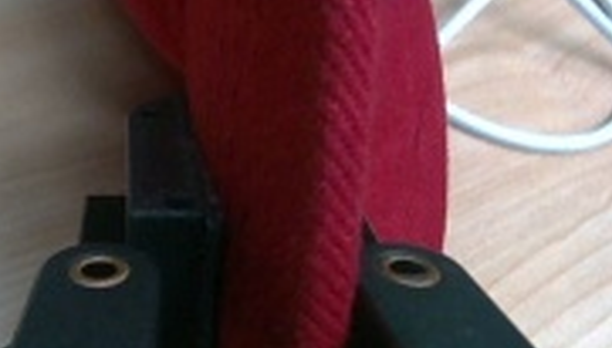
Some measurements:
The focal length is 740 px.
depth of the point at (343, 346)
3 in, roughly.

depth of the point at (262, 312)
3 in, roughly.

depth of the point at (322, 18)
3 in, roughly.

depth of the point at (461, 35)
12 in, roughly.

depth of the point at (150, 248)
3 in, roughly.

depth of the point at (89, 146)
8 in, roughly.

